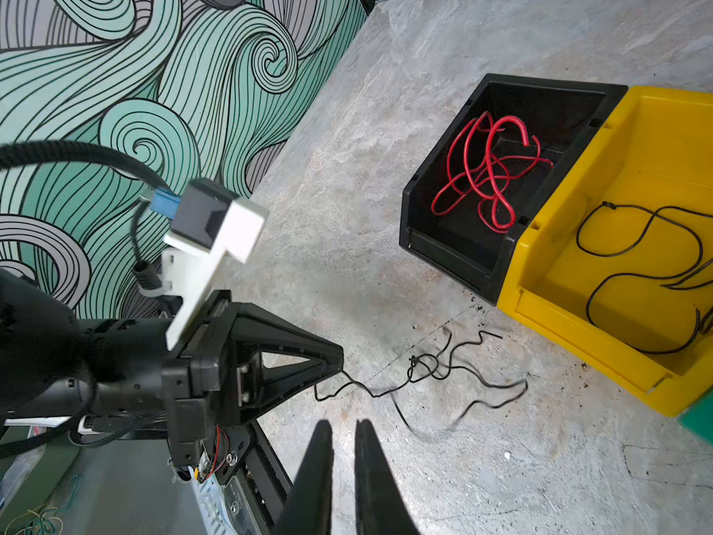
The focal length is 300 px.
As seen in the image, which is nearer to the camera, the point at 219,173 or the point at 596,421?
the point at 596,421

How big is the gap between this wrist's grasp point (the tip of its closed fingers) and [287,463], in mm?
317

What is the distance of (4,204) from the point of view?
426mm

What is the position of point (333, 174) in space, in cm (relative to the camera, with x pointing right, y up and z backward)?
(-3.9, 14.7, -50.2)

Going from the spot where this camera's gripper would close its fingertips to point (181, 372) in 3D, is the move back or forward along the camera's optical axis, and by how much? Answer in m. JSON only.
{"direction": "forward", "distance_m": 0.055}

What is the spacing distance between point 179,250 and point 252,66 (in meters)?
0.557

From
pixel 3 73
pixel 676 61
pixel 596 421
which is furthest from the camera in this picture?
pixel 3 73

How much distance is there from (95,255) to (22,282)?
51.3 cm

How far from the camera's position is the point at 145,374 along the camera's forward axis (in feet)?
0.562

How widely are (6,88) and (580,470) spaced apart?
30.00 inches

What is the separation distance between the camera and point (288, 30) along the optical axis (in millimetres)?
599

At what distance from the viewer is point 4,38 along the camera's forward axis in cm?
36.9

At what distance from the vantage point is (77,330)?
164 millimetres

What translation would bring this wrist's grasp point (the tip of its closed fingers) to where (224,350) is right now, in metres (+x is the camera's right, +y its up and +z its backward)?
(-0.070, 0.005, -0.074)

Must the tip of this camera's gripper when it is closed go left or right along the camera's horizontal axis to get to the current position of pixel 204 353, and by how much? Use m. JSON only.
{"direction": "left", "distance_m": 0.076}

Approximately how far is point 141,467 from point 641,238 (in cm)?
70.8

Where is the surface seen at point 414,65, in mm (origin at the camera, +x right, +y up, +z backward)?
(94, 314, -500)

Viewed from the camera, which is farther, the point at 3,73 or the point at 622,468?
the point at 3,73

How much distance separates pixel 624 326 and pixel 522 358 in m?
0.076

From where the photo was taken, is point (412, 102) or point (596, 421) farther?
point (412, 102)

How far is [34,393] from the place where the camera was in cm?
14.6

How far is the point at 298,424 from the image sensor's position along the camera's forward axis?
1.196 ft

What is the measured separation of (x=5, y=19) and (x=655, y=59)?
764 mm

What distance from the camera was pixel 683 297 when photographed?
23.6 centimetres

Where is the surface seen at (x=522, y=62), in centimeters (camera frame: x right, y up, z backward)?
(21.1, 24.6, -39.3)

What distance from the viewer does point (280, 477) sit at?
0.349 meters

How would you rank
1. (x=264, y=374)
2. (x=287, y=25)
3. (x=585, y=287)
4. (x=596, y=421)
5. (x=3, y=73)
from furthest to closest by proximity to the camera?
(x=287, y=25) > (x=3, y=73) > (x=585, y=287) > (x=596, y=421) > (x=264, y=374)
